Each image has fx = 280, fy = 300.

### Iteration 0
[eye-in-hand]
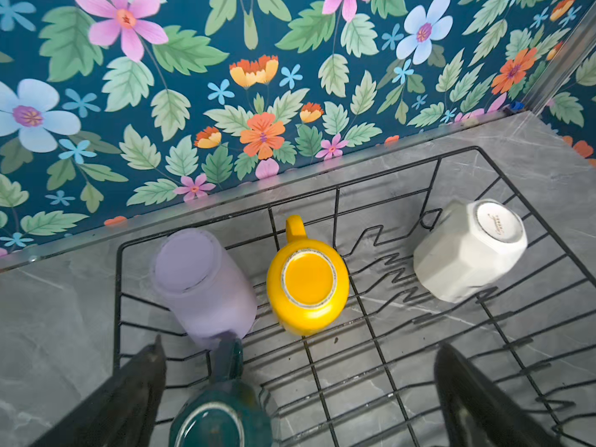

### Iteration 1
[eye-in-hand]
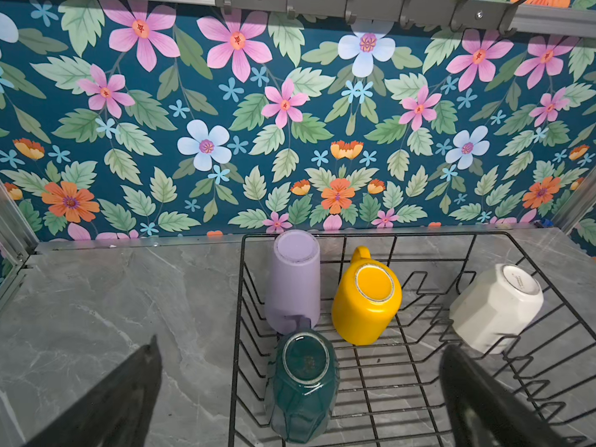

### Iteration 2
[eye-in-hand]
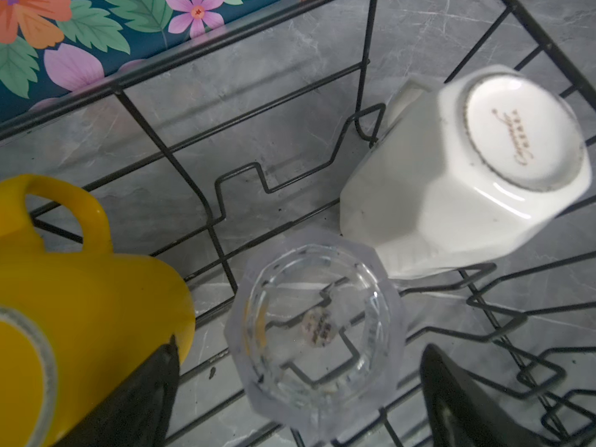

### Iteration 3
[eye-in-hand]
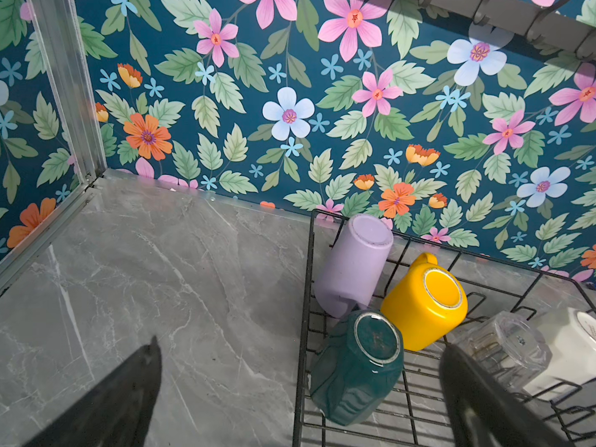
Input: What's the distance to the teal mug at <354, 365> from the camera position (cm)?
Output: 26.4
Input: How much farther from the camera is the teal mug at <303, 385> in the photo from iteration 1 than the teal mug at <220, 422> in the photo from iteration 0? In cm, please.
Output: 6.8
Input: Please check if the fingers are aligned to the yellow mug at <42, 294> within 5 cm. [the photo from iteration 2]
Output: Nope
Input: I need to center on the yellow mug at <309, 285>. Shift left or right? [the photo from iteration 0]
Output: right
